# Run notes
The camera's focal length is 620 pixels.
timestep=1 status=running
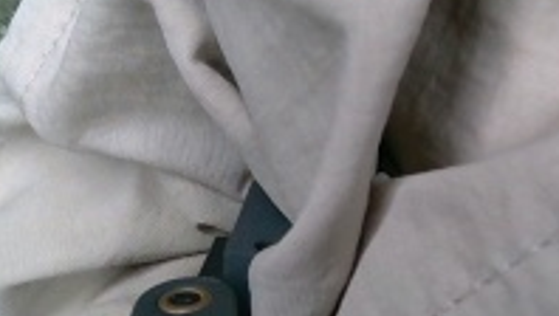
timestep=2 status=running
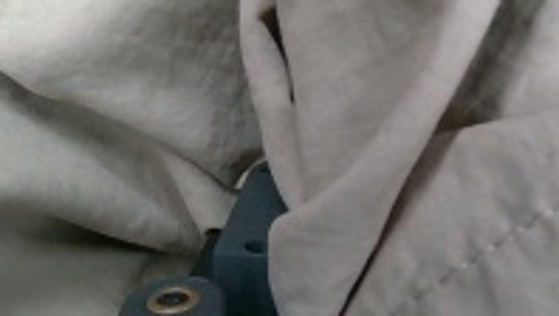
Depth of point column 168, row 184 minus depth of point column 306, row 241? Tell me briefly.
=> Point column 168, row 184 is farther by 5.1 centimetres.
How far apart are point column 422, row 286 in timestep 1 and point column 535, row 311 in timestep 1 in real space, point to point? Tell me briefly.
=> Straight line: 1.3 centimetres.
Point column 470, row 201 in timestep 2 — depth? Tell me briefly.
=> Roughly 6.3 centimetres.
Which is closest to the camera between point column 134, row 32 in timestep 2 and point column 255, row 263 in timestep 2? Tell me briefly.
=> Point column 255, row 263 in timestep 2 sits closer.
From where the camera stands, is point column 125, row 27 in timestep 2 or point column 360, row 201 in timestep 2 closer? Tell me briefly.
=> Closer: point column 360, row 201 in timestep 2
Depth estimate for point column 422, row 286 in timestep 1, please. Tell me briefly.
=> 6.9 centimetres, roughly.
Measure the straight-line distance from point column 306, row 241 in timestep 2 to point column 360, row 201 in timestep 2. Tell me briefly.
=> About 0.8 centimetres.
